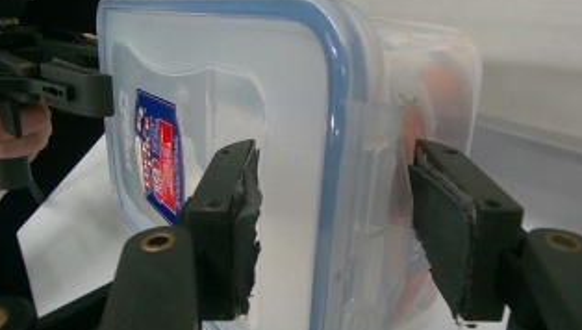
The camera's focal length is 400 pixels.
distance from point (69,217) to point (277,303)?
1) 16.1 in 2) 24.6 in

1

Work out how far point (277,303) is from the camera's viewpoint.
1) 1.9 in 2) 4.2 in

2

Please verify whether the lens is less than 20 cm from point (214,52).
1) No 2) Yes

2

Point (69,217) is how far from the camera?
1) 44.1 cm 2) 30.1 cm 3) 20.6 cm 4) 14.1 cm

1

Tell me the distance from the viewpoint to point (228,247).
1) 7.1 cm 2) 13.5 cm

1

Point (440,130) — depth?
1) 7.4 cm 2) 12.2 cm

2

